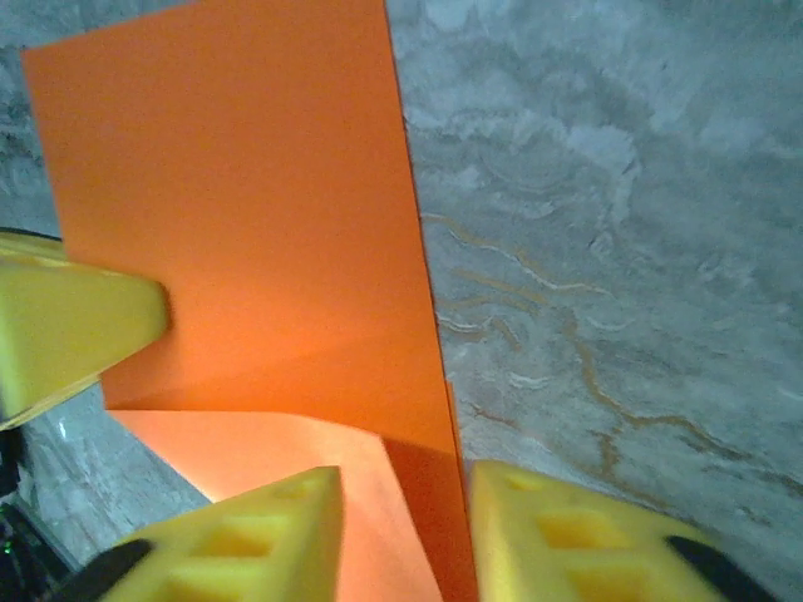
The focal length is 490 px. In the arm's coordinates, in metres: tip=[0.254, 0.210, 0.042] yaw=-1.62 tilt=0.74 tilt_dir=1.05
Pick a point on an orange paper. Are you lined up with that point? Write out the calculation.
Orange paper: pixel (223, 141)
Where the gripper would land, going straight down: (480, 440)
Error right in the image ≈ -0.068 m
Error up in the image ≈ 0.074 m
Image right, in the arm's axes = (cos(yaw), sin(yaw)) = (cos(-1.62), sin(-1.62)) = (-0.049, -0.999)
Image up, in the arm's axes = (-sin(yaw), cos(yaw)) = (0.999, -0.049)
Move = error right × image right + error up × image up = -0.068 × (-0.049, -0.999) + 0.074 × (0.999, -0.049) = (0.077, 0.064) m
New position = tip + move = (0.254, 0.210) + (0.077, 0.064) = (0.331, 0.274) m
Length of the move = √(0.077² + 0.064²) = 0.100 m
Lined up (within 0.02 m)? 0.100 ≥ 0.02, so no
